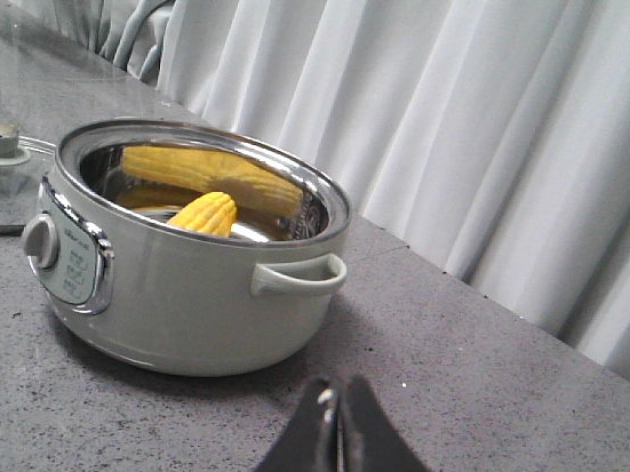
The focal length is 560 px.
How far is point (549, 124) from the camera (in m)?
0.650
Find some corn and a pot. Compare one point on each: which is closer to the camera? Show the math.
Corn: at (204, 170), depth ≈ 54.2 cm
Pot: at (168, 297), depth ≈ 37.4 cm
Comparison: 37.4 < 54.2
Closer to the camera: pot
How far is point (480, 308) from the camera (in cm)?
69.9
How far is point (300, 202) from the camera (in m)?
0.530
